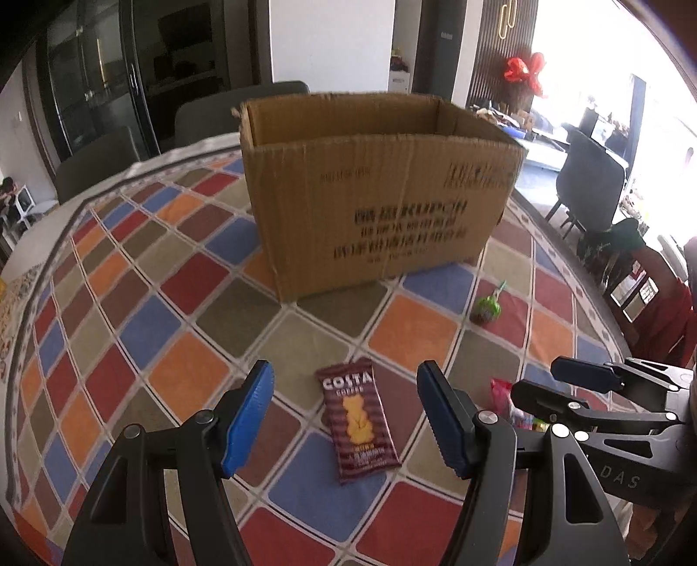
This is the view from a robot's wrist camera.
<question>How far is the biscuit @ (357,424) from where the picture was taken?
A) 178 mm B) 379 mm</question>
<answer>A</answer>
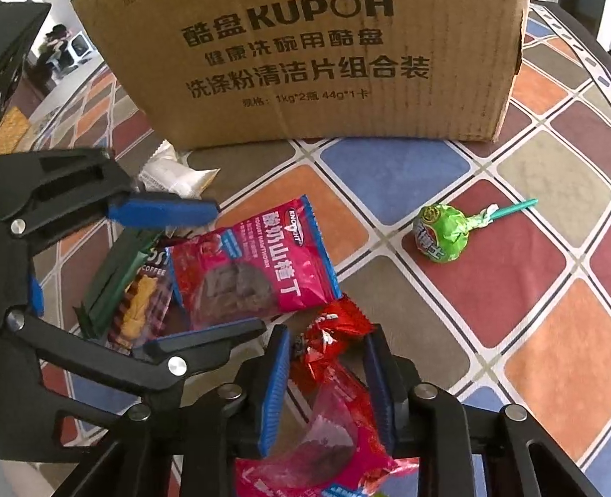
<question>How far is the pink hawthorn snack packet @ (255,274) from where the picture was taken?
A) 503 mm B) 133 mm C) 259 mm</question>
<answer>B</answer>
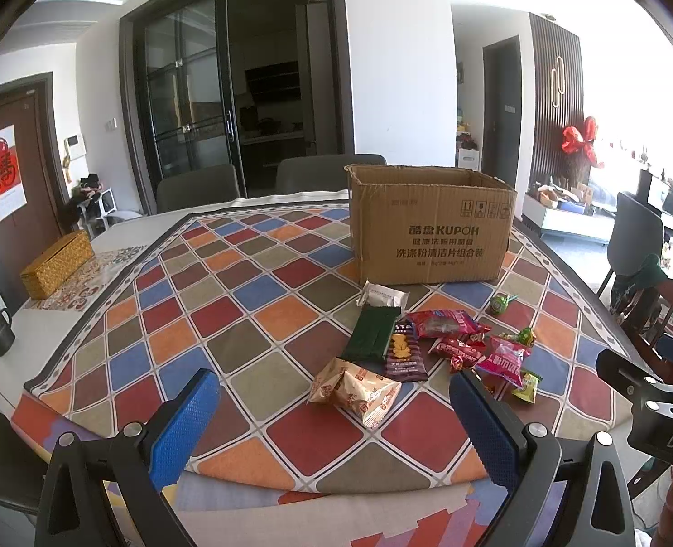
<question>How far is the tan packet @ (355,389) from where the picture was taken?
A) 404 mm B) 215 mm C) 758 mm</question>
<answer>B</answer>
